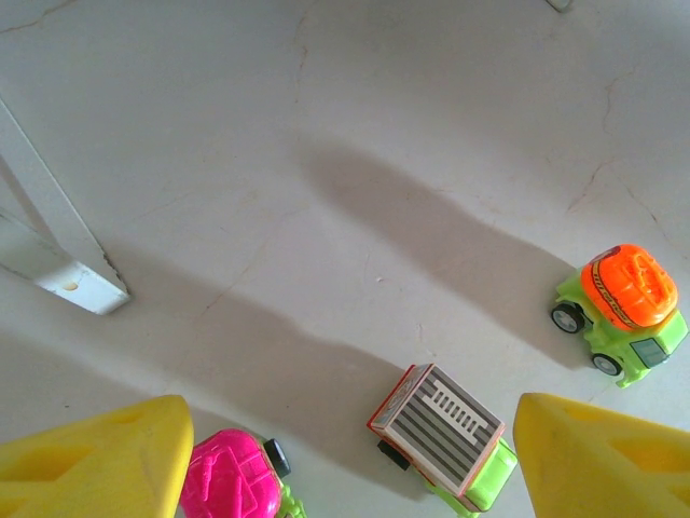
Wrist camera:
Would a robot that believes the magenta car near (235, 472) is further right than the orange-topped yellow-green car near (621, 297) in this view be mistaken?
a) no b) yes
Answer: b) yes
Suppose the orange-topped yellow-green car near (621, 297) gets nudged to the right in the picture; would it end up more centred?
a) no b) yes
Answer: a) no
